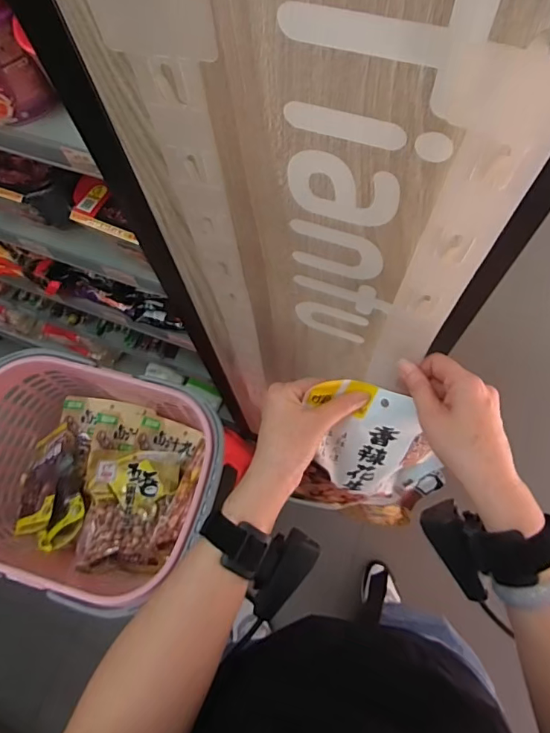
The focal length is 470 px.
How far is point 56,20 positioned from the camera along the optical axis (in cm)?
27.1

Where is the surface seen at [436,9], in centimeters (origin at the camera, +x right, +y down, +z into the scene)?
(7.0, -15.5, 18.5)

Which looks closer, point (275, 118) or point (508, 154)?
point (508, 154)

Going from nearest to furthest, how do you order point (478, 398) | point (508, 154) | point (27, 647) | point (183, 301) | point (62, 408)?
point (508, 154), point (478, 398), point (183, 301), point (62, 408), point (27, 647)

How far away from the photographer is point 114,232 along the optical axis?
591mm

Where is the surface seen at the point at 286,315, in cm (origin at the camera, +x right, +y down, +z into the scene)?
(1.4, -6.1, 53.5)

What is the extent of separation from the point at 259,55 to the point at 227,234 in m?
0.161

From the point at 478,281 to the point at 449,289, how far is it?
0.036m

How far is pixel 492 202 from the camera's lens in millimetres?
240

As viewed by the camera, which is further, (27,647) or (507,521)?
(27,647)

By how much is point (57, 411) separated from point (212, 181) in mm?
710

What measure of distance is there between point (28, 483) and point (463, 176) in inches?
34.27

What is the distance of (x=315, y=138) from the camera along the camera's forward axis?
0.916ft

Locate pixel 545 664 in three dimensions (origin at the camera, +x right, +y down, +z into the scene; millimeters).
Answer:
(182, 196, 338)

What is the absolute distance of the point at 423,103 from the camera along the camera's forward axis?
0.229 meters

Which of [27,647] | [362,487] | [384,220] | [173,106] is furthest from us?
[27,647]

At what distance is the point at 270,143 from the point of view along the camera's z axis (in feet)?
0.979

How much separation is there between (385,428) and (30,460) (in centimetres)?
72.0

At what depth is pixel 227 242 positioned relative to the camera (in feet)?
1.306

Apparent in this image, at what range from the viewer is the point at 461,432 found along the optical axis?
35.9cm

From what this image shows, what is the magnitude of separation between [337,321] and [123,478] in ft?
1.634

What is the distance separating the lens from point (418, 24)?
0.634 ft

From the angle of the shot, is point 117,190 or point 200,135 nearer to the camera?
point 200,135
